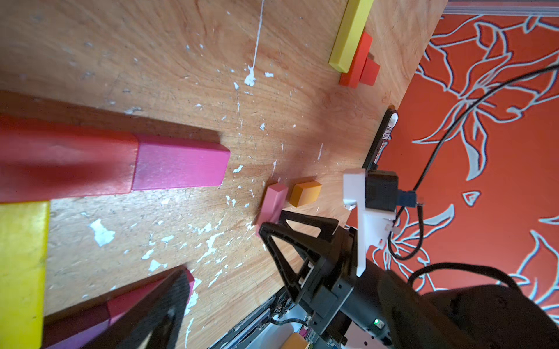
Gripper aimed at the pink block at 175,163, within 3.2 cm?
no
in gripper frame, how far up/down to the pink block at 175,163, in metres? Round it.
up 0.04 m
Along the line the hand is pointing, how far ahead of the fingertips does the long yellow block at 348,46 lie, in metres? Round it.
0.19 m
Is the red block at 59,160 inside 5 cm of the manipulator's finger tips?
no
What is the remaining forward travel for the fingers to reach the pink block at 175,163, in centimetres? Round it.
5 cm
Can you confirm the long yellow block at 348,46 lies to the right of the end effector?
yes
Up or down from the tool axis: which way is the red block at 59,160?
up
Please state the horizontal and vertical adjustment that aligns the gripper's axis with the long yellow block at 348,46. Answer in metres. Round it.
right 0.07 m / up 0.10 m
